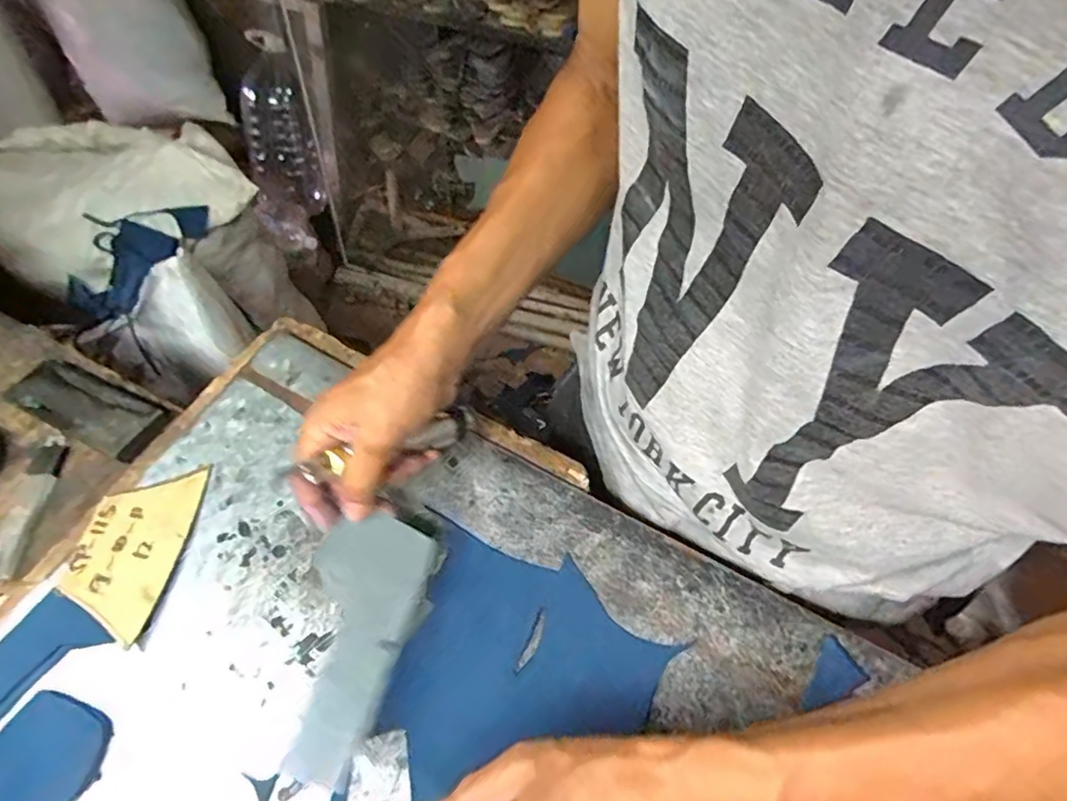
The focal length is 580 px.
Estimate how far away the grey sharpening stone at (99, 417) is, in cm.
51.0
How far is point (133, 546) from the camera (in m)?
0.413
